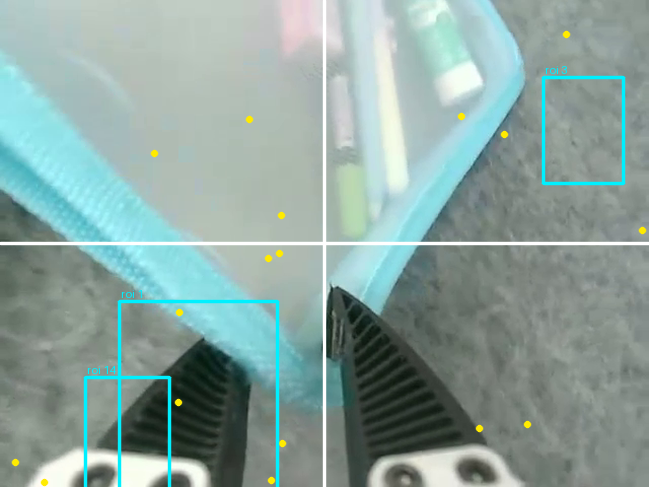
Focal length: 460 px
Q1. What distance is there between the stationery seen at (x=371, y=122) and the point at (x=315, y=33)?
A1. 4 cm

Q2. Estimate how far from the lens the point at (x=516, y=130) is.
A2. 22 cm

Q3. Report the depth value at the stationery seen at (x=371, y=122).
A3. 19 cm

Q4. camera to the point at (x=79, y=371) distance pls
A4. 16 cm

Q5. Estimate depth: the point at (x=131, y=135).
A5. 17 cm

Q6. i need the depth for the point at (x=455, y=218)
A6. 21 cm

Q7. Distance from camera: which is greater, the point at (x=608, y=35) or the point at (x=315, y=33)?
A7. the point at (x=608, y=35)

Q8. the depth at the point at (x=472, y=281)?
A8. 21 cm

